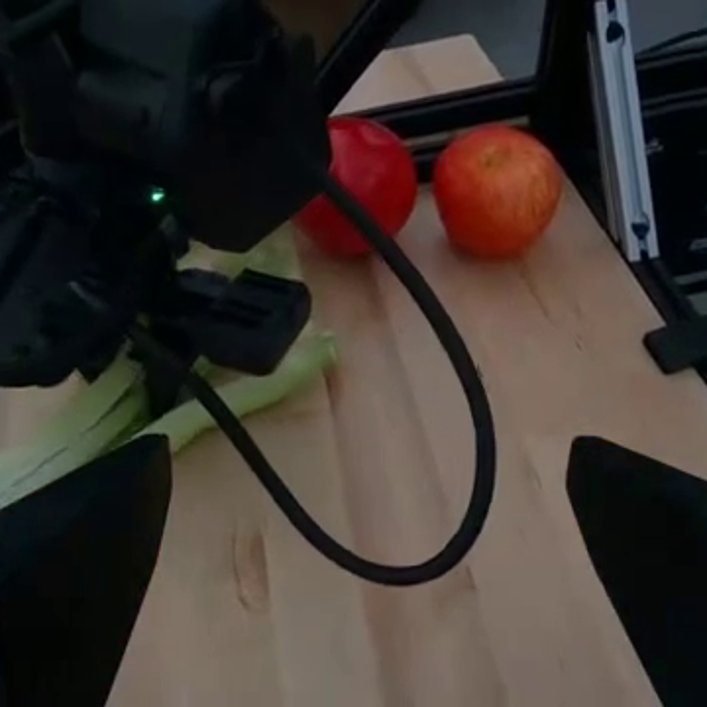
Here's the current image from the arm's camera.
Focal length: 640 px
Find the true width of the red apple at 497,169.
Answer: 7.2 cm
